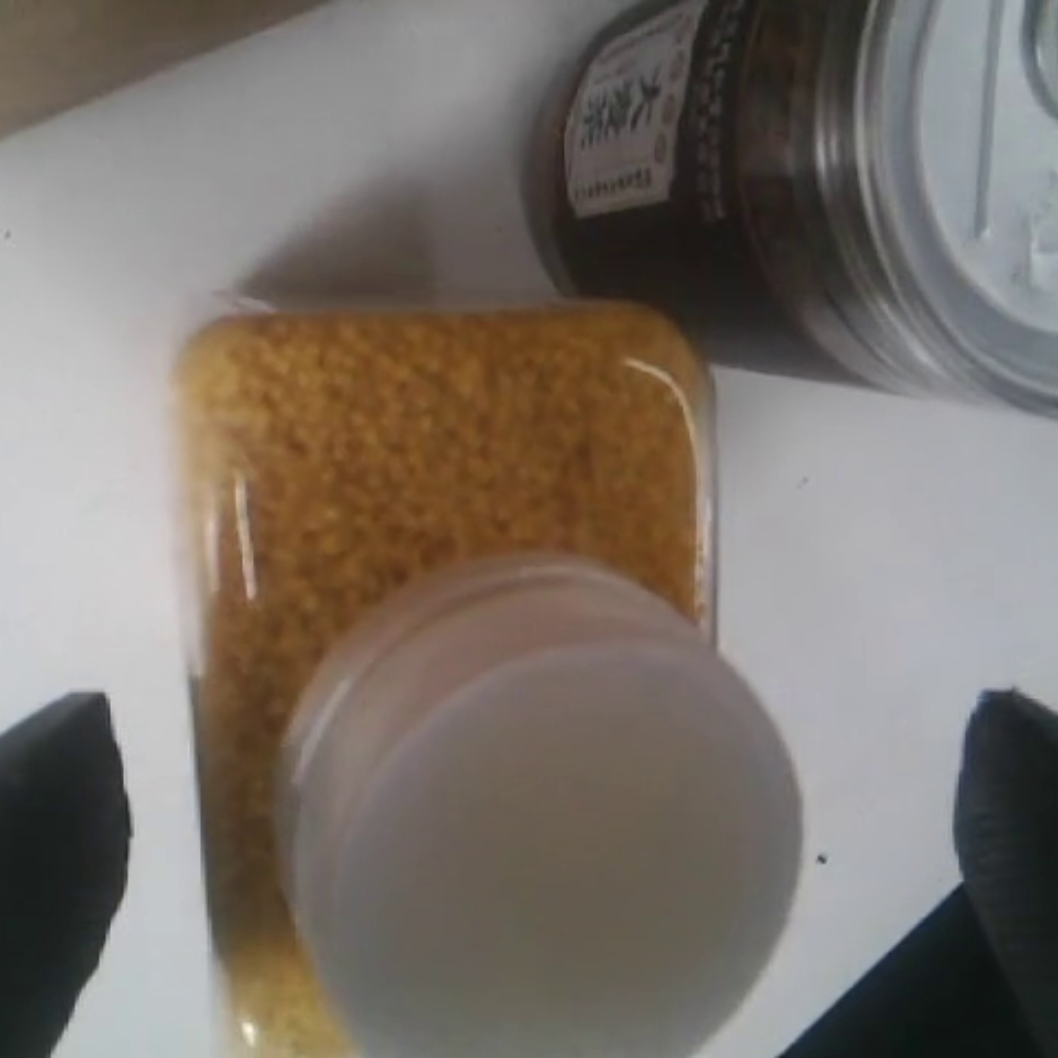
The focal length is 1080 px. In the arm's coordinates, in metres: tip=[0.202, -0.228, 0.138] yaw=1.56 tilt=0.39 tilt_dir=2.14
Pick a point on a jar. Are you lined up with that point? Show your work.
Jar: pixel (439, 508)
Spot straight below the gripper: (547, 768)
Error right in the image ~ -0.014 m
Error up in the image ~ 0.032 m
Image right, in the arm's axes = (cos(yaw), sin(yaw)) = (cos(1.56), sin(1.56)) = (0.011, 1.000)
Image up, in the arm's axes = (-sin(yaw), cos(yaw)) = (-1.000, 0.011)
Move = error right * image right + error up * image up = -0.014 * (0.011, 1.000) + 0.032 * (-1.000, 0.011) = (-0.032, -0.014) m
Target = tip + move = (0.202, -0.228) + (-0.032, -0.014) = (0.170, -0.242) m
Distance to move = sqrt((-0.032)**2 + (-0.014)**2) = 0.035 m
Lined up (within 0.02 m)? 0.035 >= 0.02, so no
